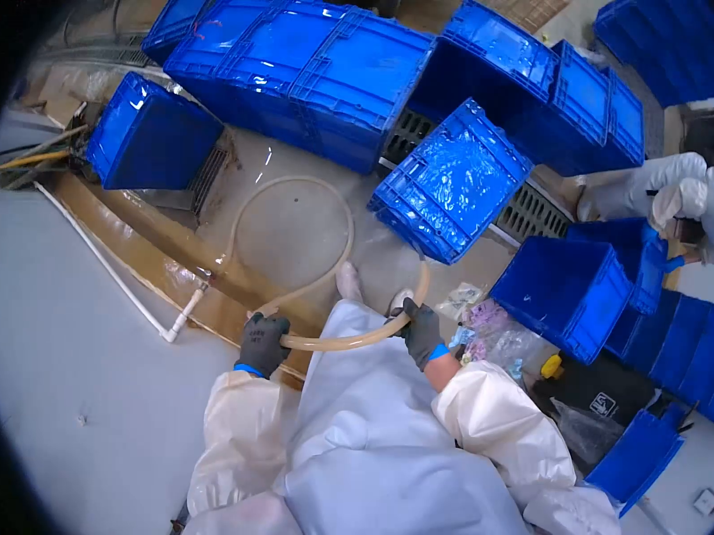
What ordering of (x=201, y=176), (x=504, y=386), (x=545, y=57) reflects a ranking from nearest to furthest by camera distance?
(x=504, y=386) < (x=545, y=57) < (x=201, y=176)

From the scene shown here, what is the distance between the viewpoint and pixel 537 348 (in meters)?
1.23

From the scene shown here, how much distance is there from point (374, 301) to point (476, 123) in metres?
0.90

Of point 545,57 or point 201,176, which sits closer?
point 545,57

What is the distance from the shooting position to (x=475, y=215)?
630mm

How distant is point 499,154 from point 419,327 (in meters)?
0.50

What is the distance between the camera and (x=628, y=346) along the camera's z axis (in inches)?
40.08

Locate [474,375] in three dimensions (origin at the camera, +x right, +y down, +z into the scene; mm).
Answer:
(169, 160, 354)

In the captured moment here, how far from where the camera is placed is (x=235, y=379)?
0.38 metres

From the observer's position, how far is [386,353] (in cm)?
60.7

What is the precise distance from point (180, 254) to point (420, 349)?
1.19 metres

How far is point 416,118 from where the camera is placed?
3.702 feet

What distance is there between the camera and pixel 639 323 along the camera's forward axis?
102.2 cm

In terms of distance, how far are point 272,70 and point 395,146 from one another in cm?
71.0

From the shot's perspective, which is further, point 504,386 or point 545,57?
point 545,57

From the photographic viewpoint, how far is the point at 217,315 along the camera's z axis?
1.04 meters

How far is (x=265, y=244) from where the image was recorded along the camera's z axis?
114.2 centimetres

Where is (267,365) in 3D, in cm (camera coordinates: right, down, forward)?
(-15.2, 16.2, 41.9)

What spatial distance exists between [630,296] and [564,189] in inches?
28.33

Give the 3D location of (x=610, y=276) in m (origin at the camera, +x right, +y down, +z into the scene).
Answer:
(0.898, 0.032, 0.661)

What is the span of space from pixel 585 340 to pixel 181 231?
1.81 meters

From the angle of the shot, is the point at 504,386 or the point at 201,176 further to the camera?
the point at 201,176

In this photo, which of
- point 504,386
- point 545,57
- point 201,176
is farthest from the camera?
point 201,176
